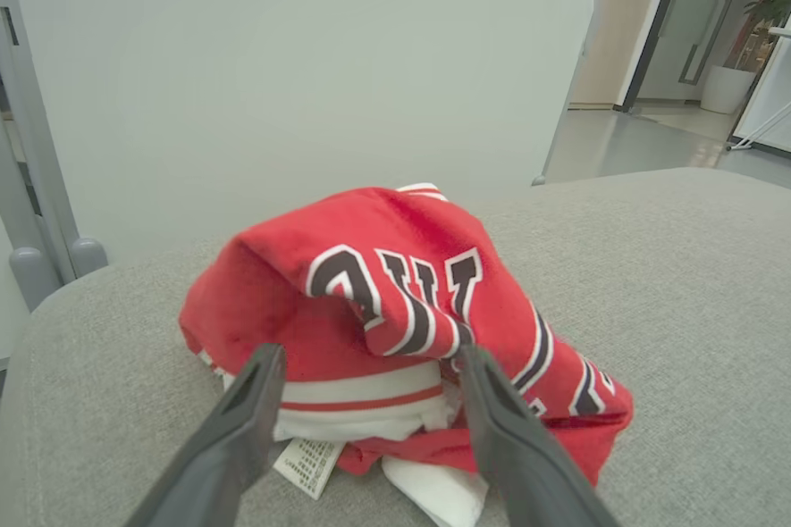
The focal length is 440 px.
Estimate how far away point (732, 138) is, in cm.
278.6
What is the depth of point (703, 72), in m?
3.578
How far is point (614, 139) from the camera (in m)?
2.621
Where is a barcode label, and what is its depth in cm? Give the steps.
Location: (305, 463)
Opposite edges: (283, 450), (330, 472)
Apparent span = √((330 − 283)² + (472 − 450)²) = 52 px
True span ≈ 2.4 cm
Depth = focal length × true span / apparent span = 440 × 2.4 / 52 = 20.3 cm
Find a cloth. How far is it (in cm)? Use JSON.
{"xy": [365, 280], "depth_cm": 12.1}
